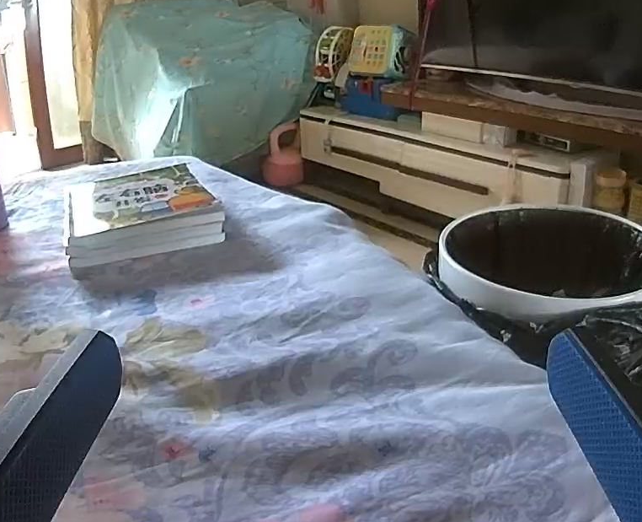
What's the depth to the surface at x=418, y=460?

24.4 cm.

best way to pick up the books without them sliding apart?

Grip the whole stack firmly, keep it level

which is deeper the flowered tablecloth located at x=294, y=449 or the surface at x=252, y=268

The surface at x=252, y=268.

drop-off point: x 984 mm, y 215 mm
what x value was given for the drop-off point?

984 mm

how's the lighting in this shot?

Daylight comes in from the left and blows out the doorway, while the right side is dimmer.

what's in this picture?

A home room seen between two blue gripper fingers, with a stack of books on a flowered cloth, a white-rimmed bin lined with a black bag, and a low cabinet under a dark screen.

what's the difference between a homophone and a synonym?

Homophones sound the same but differ in meaning, while synonyms are different words with similar meanings.

